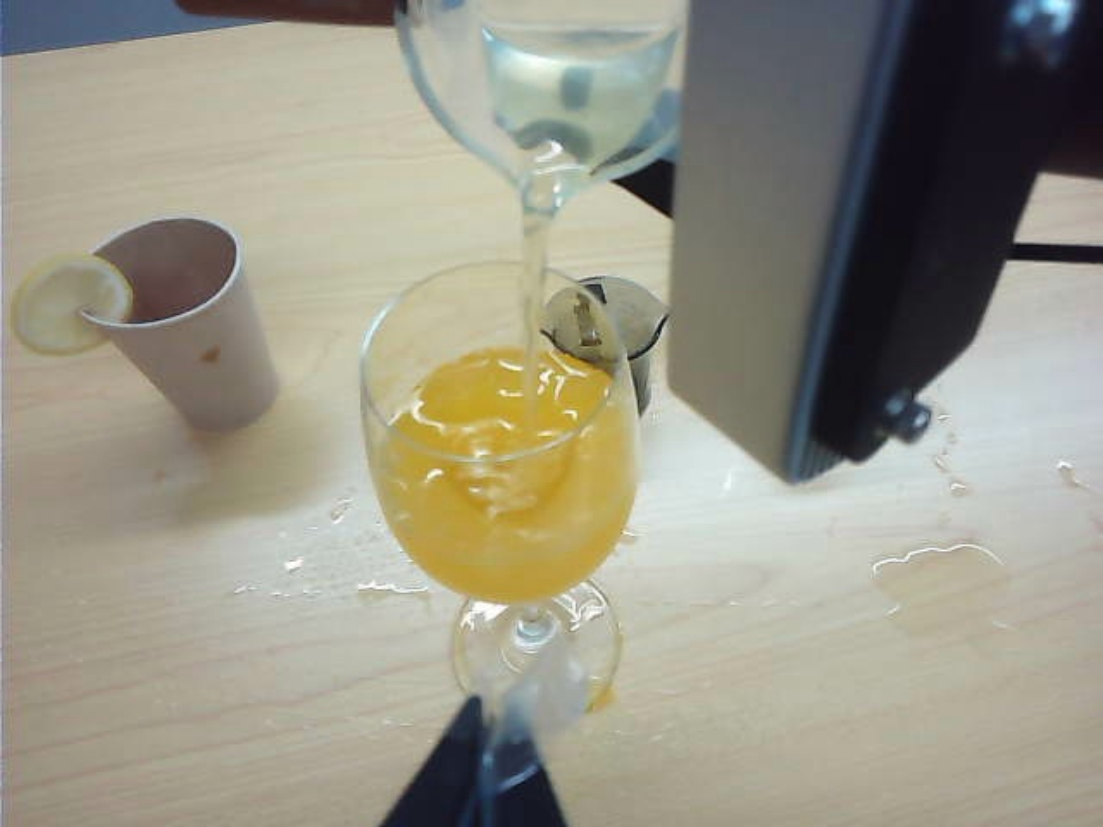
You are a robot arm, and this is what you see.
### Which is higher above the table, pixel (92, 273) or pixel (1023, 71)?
pixel (1023, 71)

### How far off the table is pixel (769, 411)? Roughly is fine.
~10 inches

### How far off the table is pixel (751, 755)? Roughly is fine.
~0 inches

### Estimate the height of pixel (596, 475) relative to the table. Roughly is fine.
~6 inches

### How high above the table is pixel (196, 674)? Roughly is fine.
~0 inches

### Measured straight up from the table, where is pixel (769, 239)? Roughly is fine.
~11 inches

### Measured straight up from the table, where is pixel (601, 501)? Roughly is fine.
~6 inches

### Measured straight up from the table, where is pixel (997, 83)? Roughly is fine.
~12 inches

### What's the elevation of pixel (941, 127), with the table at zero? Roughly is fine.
~12 inches

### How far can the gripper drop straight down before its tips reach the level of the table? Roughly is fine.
~10 inches

